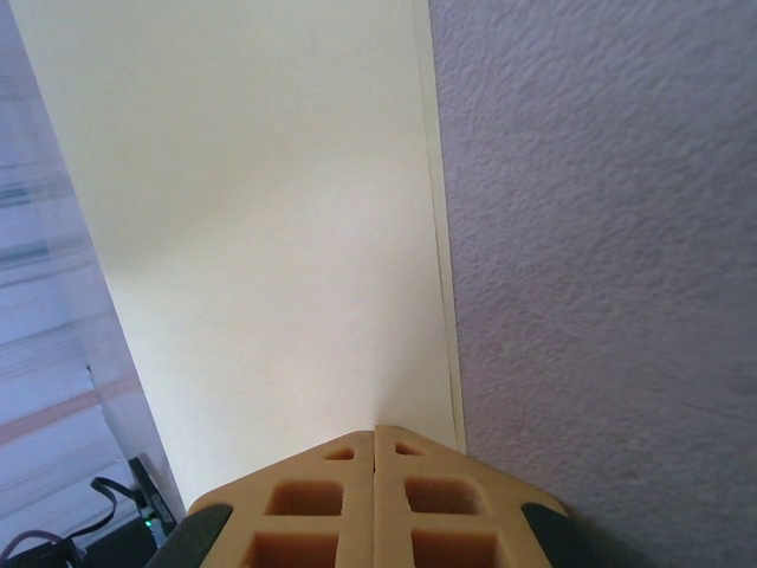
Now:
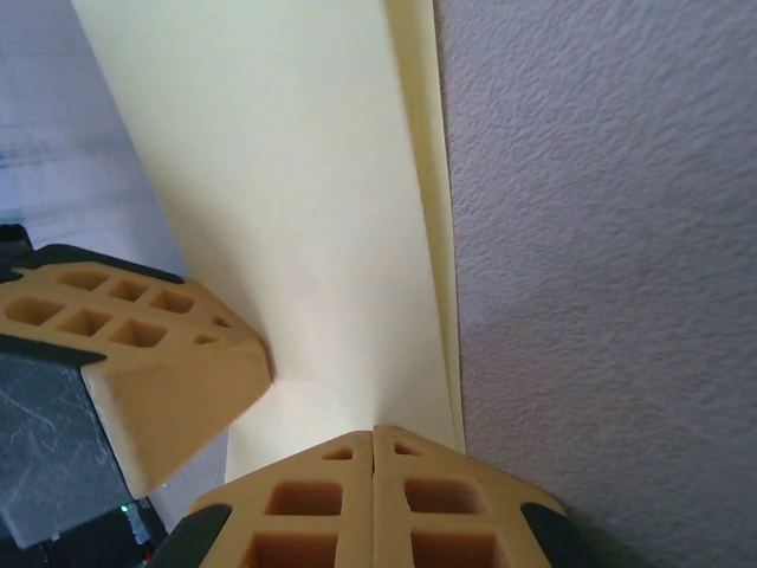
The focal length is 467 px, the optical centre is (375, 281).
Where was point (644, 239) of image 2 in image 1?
[505, 164]
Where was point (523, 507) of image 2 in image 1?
on the gripper
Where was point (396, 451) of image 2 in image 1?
on the gripper
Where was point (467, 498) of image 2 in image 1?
on the gripper
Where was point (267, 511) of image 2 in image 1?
on the gripper
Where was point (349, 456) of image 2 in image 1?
on the gripper
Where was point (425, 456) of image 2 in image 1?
on the gripper
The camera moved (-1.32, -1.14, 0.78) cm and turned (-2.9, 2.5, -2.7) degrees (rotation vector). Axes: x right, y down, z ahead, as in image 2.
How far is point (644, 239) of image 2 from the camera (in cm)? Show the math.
Same point in image 1: (505, 164)
Lens distortion: small
With the camera's turn undone = (505, 164) rotated by (2.9, -2.5, 2.7) degrees = (491, 146)
Shift in x = 491 - 644 = -153 px
Pixels from centre = 491 - 375 = 116 px
Depth = (focal length × move right - pixels from centre × move ahead) / shift = (467 × (-1.32) - 116 × 0.78) / (-153) = (-616.44 - 90.48) / (-153) = -706.92 / (-153) = 4.6 cm
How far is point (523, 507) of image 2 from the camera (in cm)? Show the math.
Same point in image 1: it moves with the camera, so can't triangulate
Depth ≈ 6.3 cm
